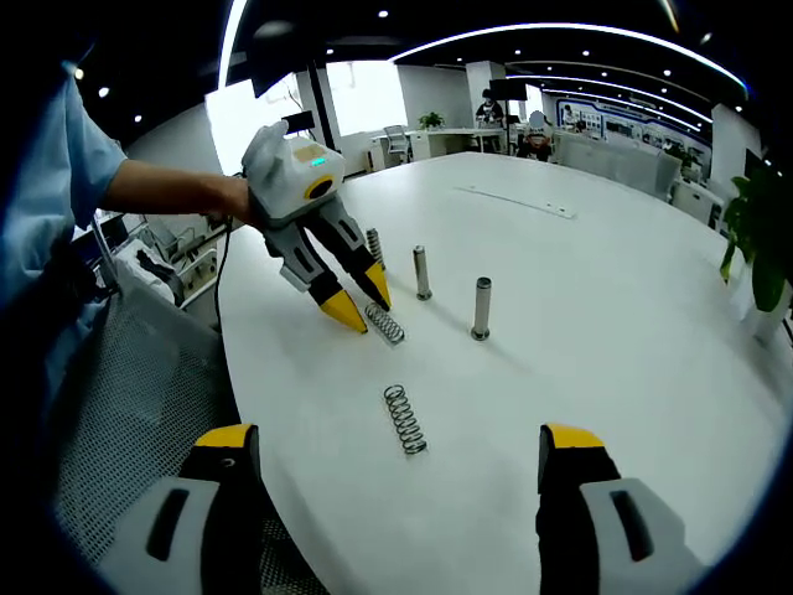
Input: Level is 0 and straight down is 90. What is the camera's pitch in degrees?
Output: 38
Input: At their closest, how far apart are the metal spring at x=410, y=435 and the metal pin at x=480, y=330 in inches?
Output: 3.1
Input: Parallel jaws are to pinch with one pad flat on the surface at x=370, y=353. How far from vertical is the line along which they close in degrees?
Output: 0
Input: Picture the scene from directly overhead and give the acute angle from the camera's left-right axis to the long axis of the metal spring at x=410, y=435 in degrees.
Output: 72
